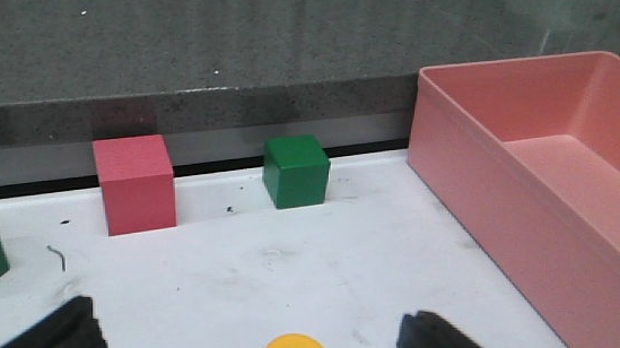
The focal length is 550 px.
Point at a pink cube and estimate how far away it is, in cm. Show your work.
Position in the image: (134, 166)
Endpoints: (129, 136), (143, 229)
Span in pixels = √((143 - 129)² + (229 - 136)²) = 94 px
Physical span ≈ 8.1 cm
Depth = focal length · physical span / span in pixels = 550 · 8.1 / 94 = 47.4 cm
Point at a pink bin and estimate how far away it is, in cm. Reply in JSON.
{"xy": [550, 206], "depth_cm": 40.0}
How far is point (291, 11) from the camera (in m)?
0.646
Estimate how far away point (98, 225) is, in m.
0.486
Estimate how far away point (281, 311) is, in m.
0.428
